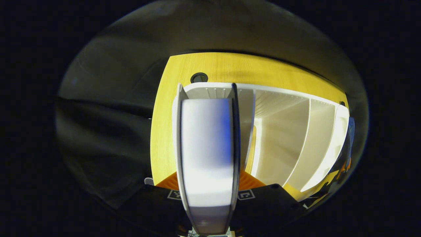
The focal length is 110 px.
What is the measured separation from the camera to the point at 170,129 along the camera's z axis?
12.11 inches

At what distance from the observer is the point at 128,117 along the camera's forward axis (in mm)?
426

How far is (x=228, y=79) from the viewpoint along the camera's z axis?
0.979ft

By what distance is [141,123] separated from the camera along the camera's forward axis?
1.713ft

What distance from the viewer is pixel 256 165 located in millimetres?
299

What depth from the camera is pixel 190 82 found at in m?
0.308
